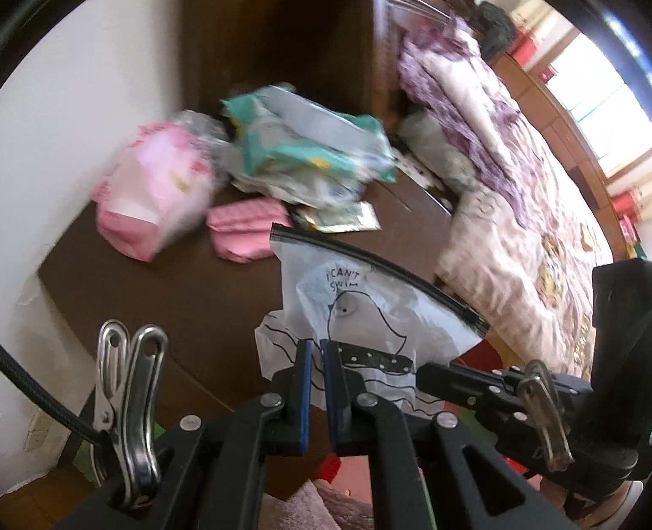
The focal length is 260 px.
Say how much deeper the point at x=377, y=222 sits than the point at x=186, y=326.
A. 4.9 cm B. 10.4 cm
B
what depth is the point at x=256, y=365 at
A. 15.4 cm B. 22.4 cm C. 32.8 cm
B
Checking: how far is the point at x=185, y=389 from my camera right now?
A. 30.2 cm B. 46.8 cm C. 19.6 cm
C
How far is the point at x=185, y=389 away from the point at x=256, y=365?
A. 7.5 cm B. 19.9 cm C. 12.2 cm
A
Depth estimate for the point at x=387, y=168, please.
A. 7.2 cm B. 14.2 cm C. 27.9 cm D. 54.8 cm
C
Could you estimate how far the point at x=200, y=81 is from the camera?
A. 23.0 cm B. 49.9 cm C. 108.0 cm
A
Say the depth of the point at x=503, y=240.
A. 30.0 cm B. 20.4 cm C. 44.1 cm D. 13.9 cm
C
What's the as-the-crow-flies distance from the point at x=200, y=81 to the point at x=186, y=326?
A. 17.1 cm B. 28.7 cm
B
